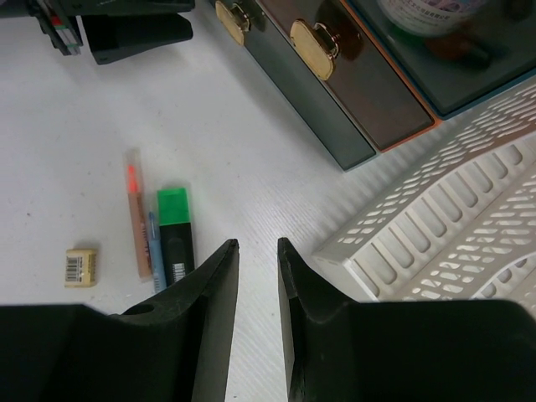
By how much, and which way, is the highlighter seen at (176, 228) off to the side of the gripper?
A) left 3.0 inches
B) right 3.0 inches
A) left 3.0 inches
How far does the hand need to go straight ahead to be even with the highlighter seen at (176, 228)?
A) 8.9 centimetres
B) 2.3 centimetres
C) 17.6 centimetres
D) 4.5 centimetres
A) 8.9 centimetres
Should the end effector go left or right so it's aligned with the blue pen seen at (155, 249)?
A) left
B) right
A) left
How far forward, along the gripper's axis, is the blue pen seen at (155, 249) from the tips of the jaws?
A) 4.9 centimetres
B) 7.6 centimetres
B) 7.6 centimetres
